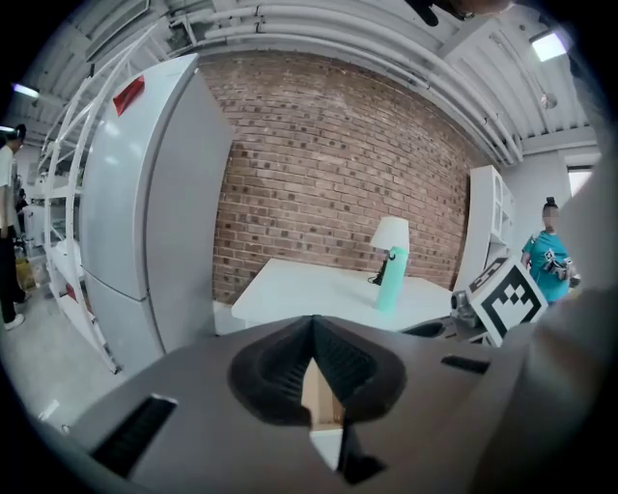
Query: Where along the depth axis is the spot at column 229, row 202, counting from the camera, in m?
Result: Around 0.819 m.
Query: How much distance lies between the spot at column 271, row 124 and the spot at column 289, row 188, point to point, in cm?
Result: ~46.1 cm
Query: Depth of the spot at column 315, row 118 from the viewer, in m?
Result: 0.788 m or so.
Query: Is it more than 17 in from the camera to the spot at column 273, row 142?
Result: Yes
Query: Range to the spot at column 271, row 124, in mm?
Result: About 768 mm from the camera.
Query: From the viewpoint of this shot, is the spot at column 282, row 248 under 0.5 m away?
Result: No
